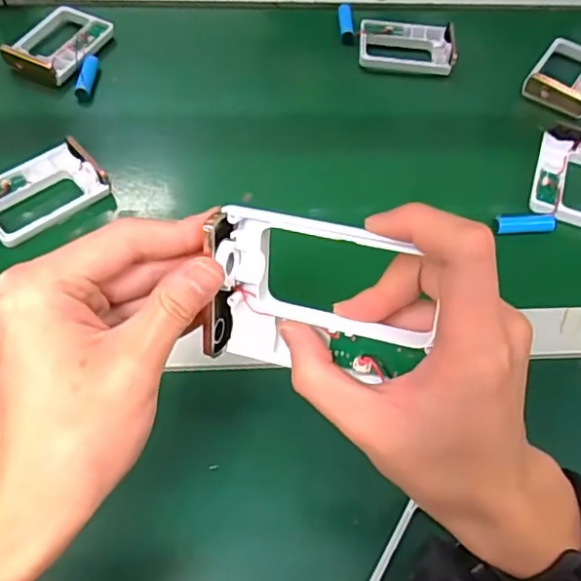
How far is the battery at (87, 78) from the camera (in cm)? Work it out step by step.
Endpoints: (94, 55), (80, 102)
Physical span ≈ 4.8 cm
Apparent span = √((94 - 80)² + (102 - 55)²) = 49 px
Focal length ≈ 580 px
Distance from the camera = focal length · physical span / apparent span = 580 · 4.8 / 49 = 56.8 cm
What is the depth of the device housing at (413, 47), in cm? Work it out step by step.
Endpoints: (358, 45), (456, 50)
Physical span ≈ 10.4 cm
Apparent span = √((456 - 358)² + (50 - 45)²) = 98 px
Distance from the camera = focal length · physical span / apparent span = 580 · 10.4 / 98 = 61.6 cm
